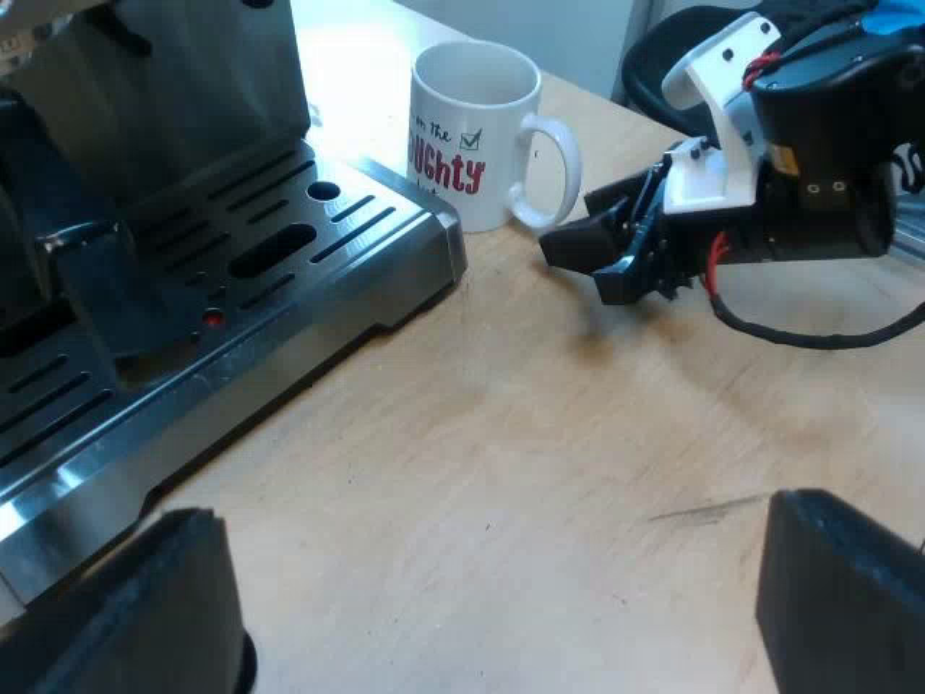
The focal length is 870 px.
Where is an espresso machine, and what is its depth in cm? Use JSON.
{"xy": [217, 276], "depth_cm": 44.0}
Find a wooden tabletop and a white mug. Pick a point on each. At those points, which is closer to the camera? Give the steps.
Wooden tabletop: pixel (549, 463), depth: about 45.1 cm
White mug: pixel (470, 138), depth: about 52.0 cm
Compare the depths: 45.1 < 52.0
Closer to the camera: wooden tabletop
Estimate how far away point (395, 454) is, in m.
0.45
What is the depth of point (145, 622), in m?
0.09
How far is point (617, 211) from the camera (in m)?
0.47
